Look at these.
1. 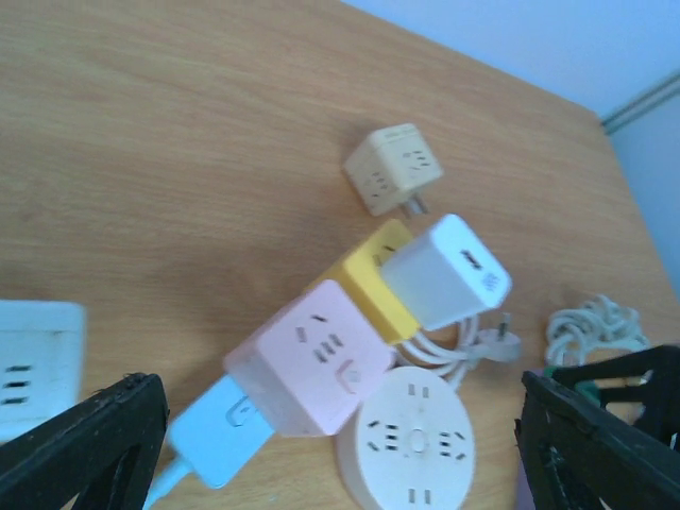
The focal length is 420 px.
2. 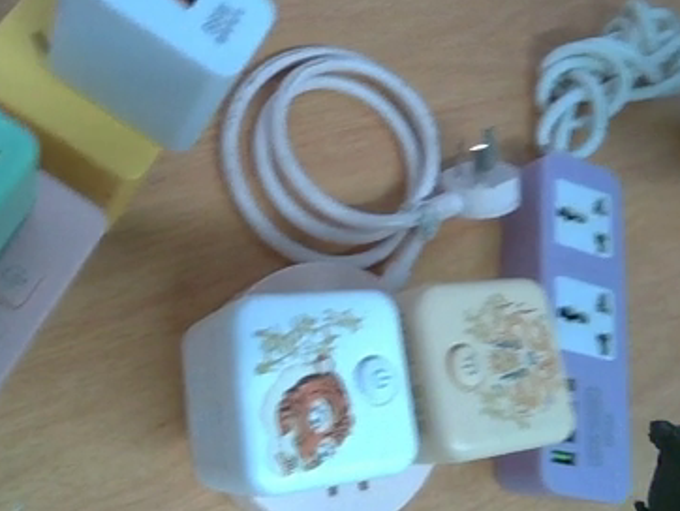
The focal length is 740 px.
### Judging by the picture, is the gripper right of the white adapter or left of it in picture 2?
Right

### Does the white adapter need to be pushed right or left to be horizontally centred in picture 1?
Left

